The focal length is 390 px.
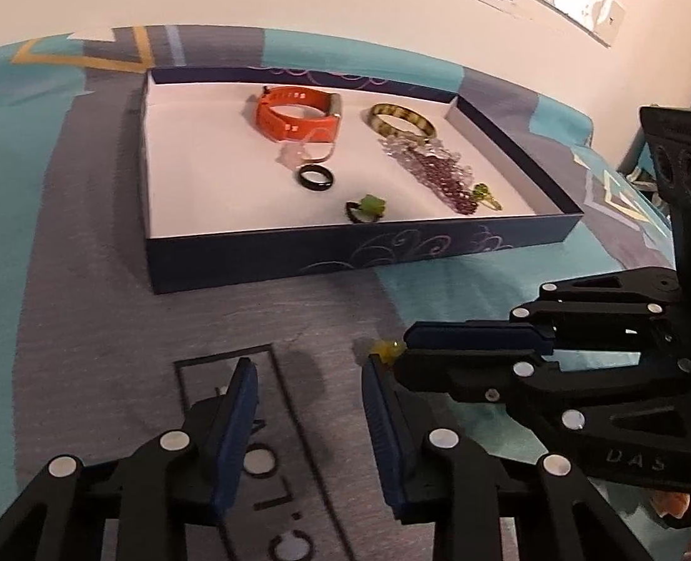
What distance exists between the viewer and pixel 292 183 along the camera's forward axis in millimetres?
217

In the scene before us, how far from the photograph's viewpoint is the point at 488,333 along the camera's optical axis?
0.456ft

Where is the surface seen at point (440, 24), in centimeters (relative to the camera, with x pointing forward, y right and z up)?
(37.0, 11.9, 29.8)

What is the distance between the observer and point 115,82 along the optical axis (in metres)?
0.266

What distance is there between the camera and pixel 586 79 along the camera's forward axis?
1.699 feet

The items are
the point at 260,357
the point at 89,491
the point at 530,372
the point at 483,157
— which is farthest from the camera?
the point at 483,157

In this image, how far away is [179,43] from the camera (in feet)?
0.883

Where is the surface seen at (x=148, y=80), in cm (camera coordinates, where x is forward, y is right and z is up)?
(21.7, -13.5, 14.0)

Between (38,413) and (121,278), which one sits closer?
(38,413)

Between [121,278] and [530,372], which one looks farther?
[121,278]

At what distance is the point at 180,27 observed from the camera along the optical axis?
0.264 metres

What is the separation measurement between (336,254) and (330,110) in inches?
5.12

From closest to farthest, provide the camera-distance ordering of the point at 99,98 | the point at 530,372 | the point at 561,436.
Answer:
the point at 561,436, the point at 530,372, the point at 99,98

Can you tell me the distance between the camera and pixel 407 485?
0.071m

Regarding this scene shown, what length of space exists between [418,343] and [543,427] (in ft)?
0.200

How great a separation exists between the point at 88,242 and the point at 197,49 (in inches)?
9.08

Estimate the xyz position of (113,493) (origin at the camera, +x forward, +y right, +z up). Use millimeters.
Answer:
(59, -46, -44)

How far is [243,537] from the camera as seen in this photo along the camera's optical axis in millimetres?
97

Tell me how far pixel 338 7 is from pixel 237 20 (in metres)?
0.104

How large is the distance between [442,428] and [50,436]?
0.124m

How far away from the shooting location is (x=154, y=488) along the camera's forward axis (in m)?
0.059

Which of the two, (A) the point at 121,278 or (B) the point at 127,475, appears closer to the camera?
(B) the point at 127,475

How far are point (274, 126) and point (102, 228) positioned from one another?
129 mm
